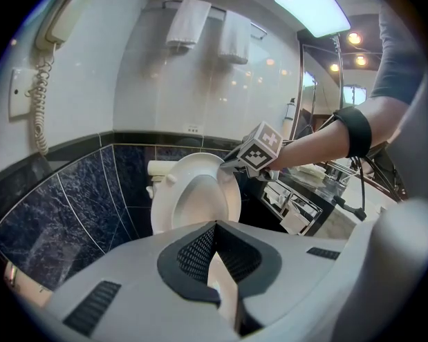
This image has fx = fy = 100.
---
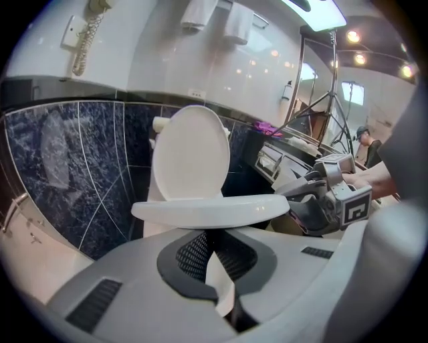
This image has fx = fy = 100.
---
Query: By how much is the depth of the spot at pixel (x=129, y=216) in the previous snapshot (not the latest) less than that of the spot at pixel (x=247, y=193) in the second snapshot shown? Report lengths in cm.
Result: 48.7
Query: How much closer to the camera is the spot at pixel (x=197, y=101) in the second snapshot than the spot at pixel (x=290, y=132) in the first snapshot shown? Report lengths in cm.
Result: 19.2
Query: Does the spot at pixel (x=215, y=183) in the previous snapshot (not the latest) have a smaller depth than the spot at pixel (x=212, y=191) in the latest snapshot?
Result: yep
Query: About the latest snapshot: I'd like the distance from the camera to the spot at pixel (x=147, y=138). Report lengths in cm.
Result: 54.7
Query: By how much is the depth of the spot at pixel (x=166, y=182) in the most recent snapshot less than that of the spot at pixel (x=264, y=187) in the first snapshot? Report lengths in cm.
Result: 14.1
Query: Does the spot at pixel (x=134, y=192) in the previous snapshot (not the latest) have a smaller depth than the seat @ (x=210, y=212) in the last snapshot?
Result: nope
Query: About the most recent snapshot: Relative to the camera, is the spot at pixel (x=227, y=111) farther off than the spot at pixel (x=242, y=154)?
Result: nope
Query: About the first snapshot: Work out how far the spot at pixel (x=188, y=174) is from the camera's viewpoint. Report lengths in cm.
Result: 35.6
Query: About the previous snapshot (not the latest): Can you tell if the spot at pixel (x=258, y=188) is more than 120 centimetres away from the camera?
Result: nope
